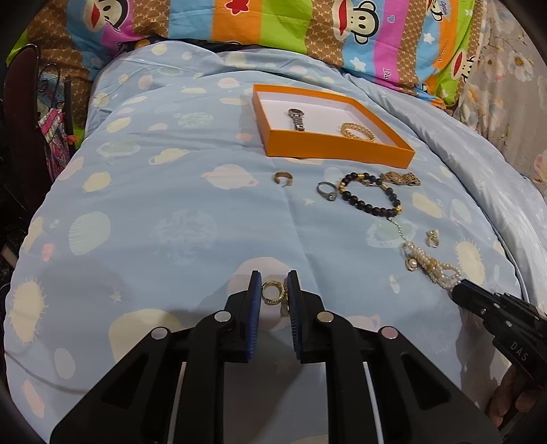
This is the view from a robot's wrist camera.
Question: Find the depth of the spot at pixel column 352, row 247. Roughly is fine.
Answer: 15 cm

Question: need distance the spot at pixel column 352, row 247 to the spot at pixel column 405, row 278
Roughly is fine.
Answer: 5 cm

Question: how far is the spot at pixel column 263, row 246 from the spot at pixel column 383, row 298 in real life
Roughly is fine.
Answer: 10 cm

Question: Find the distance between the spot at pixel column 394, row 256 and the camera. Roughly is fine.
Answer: 15 cm

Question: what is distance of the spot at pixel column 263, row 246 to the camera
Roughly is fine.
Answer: 15 cm

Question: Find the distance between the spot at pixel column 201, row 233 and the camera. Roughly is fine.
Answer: 15 cm

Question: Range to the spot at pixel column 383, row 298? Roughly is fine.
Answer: 13 cm

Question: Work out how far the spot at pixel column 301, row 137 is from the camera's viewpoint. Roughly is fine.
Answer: 20 cm

